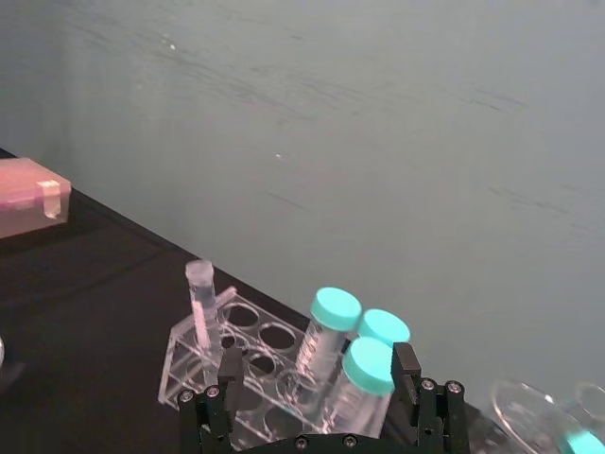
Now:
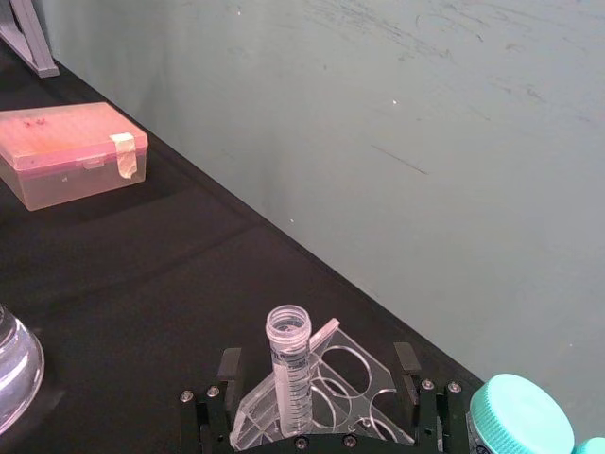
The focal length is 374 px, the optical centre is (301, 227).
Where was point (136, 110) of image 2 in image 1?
hidden
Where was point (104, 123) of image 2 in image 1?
[30, 173]
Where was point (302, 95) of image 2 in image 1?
[200, 152]
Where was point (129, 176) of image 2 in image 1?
[53, 216]
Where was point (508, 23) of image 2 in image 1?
[348, 97]
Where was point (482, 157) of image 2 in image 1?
[347, 193]
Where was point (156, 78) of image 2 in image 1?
[55, 141]
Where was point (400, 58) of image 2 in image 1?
[277, 121]
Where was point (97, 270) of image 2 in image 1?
[33, 290]
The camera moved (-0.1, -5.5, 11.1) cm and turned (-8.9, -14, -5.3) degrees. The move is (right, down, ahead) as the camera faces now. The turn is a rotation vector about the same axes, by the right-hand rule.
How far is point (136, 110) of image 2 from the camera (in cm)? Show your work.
Same point in image 1: hidden, so can't triangulate
Estimated depth ≈ 112.8 cm
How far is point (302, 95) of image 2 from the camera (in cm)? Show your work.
Same point in image 1: (200, 152)
Lens distortion: small
Corrected for the turn = (200, 152) rotated by (8.9, 14, 5.3) degrees = (301, 88)
Disparity in y = 88 - 95 = -7 px, too small to triangulate
Estimated depth ≈ 73.6 cm
